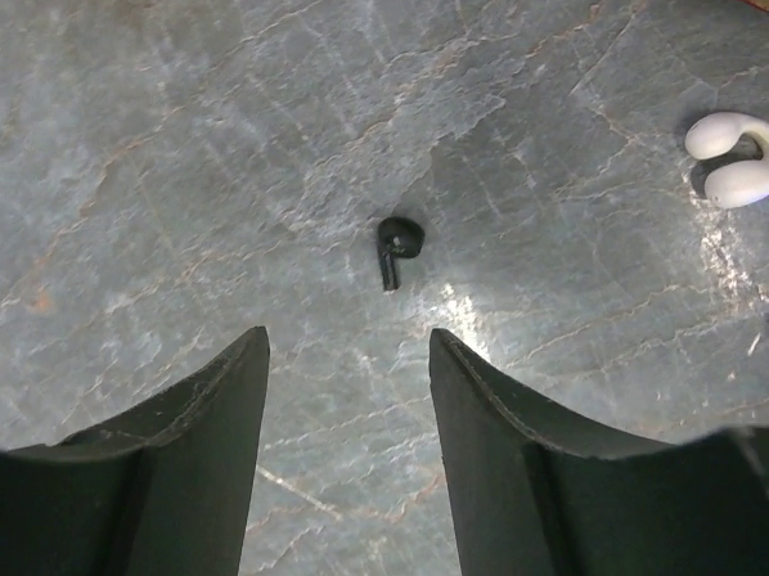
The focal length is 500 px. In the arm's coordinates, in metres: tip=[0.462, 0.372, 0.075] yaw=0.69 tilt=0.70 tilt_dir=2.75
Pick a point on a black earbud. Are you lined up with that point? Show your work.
Black earbud: at (401, 237)
Going straight down, the gripper lands at: (402, 287)
Error right in the picture ≈ 0.001 m
Error up in the picture ≈ 0.022 m
Picture right, in the arm's axes = (cos(yaw), sin(yaw)) = (cos(0.69), sin(0.69)) = (0.771, 0.637)
Picture up, in the arm's axes = (-sin(yaw), cos(yaw)) = (-0.637, 0.771)
Move = error right × picture right + error up × picture up = 0.001 × (0.771, 0.637) + 0.022 × (-0.637, 0.771) = (-0.013, 0.018) m
Target = tip + move = (0.462, 0.372) + (-0.013, 0.018) = (0.449, 0.390) m
Length of the move = √((-0.013)² + 0.018²) = 0.022 m
Lined up (within 0.02 m)? 0.022 ≥ 0.02, so no
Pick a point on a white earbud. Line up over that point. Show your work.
White earbud: at (738, 184)
Going straight down, the gripper lands at: (402, 287)
Error right in the picture ≈ 0.102 m
Error up in the picture ≈ 0.045 m
Picture right, in the arm's axes = (cos(yaw), sin(yaw)) = (cos(0.69), sin(0.69)) = (0.771, 0.637)
Picture up, in the arm's axes = (-sin(yaw), cos(yaw)) = (-0.637, 0.771)
Move = error right × picture right + error up × picture up = 0.102 × (0.771, 0.637) + 0.045 × (-0.637, 0.771) = (0.050, 0.100) m
Target = tip + move = (0.462, 0.372) + (0.050, 0.100) = (0.512, 0.472) m
Length of the move = √(0.050² + 0.100²) = 0.112 m
Lined up before the move (within 0.02 m)? 0.112 ≥ 0.02, so no
